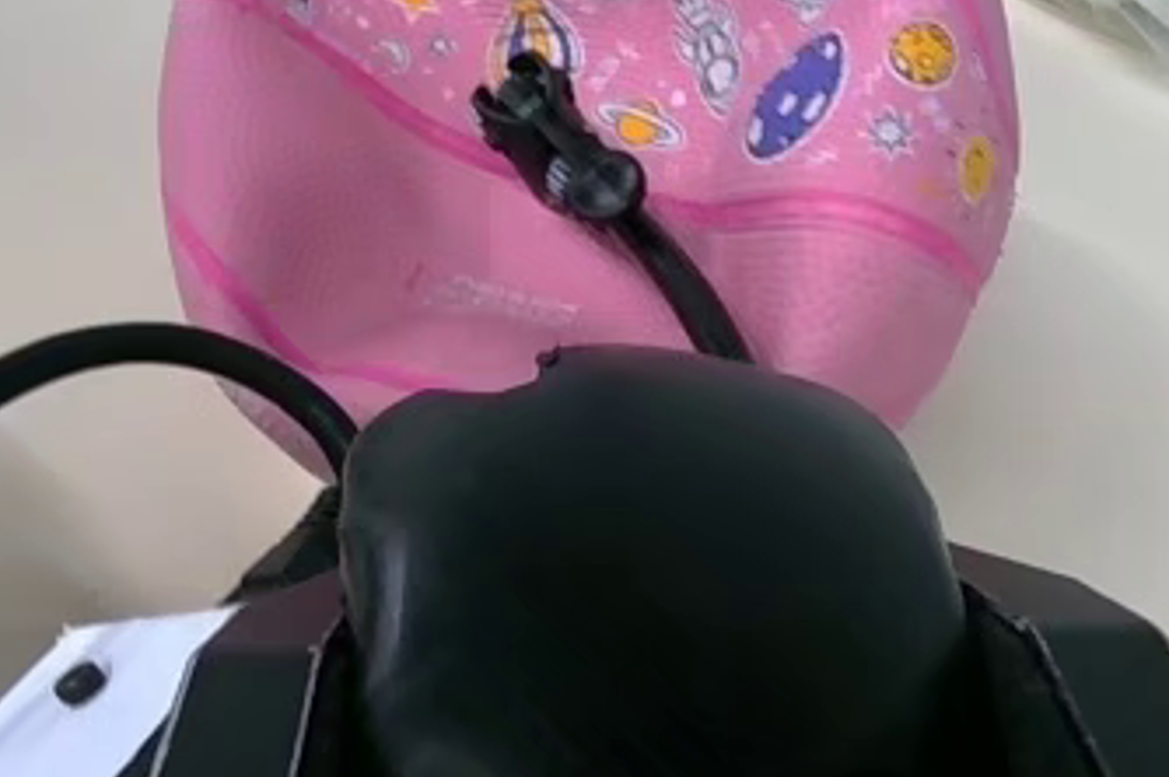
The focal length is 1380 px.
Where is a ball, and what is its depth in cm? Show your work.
Position in the image: (610, 19)
Edge pixels: (166, 51), (1013, 68)
Size in the image = √((1013 − 166)² + (68 − 51)²) = 847 px
True size ≈ 15.6 cm
Distance from the camera = focal length × true size / size in the image = 1380 × 15.6 / 847 = 25.4 cm
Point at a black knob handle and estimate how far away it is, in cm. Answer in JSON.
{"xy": [624, 649], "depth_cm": 7.3}
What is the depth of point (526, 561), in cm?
7.6
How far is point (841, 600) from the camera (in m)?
0.08
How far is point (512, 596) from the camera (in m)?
0.07
